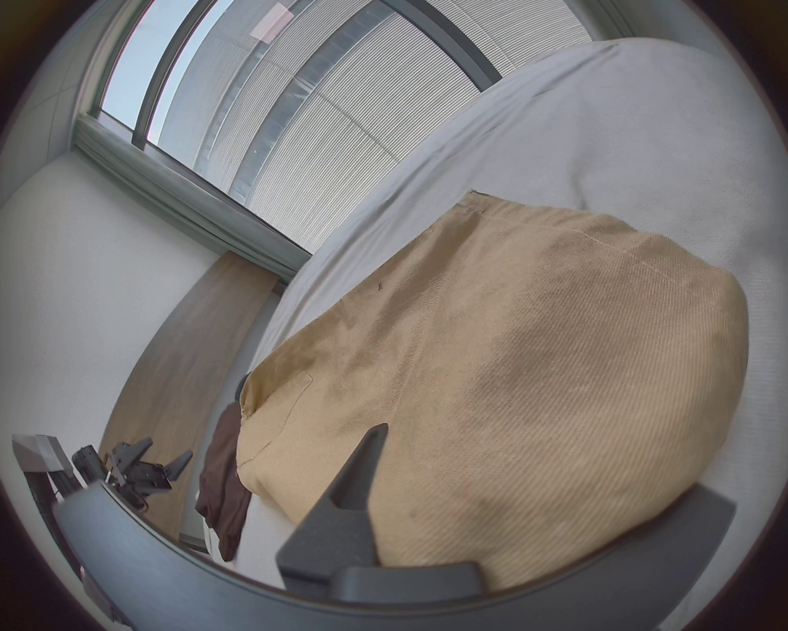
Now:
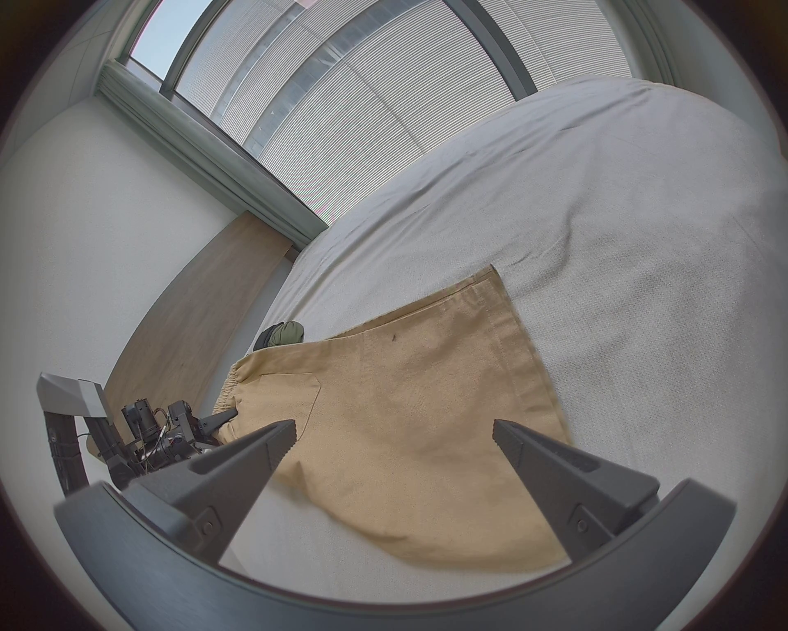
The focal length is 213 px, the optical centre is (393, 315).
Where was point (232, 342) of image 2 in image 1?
[224, 388]
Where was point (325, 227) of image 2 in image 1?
[309, 256]
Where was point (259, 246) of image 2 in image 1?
[244, 285]
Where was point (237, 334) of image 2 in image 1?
[228, 379]
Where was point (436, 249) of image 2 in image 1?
hidden
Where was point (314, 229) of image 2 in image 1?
[299, 261]
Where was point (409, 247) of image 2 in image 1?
[371, 267]
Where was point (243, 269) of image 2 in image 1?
[230, 311]
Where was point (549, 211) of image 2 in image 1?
[544, 178]
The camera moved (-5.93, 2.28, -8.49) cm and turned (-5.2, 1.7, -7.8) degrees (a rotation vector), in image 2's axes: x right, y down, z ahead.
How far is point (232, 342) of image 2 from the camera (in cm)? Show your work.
Same point in image 1: (224, 388)
Lens distortion: too large to triangulate
Estimated depth ≈ 85.3 cm
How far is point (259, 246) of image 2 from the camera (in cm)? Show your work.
Same point in image 1: (244, 285)
Lens distortion: too large to triangulate
Estimated depth ≈ 112.8 cm
